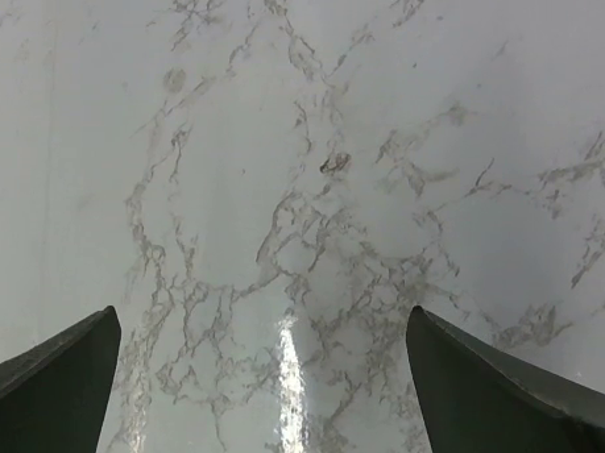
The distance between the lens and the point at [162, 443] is 8.7 in.
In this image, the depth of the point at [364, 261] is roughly 8.1 in.
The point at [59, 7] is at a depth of 11.4 in.
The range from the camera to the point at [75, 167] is 10.4 in.
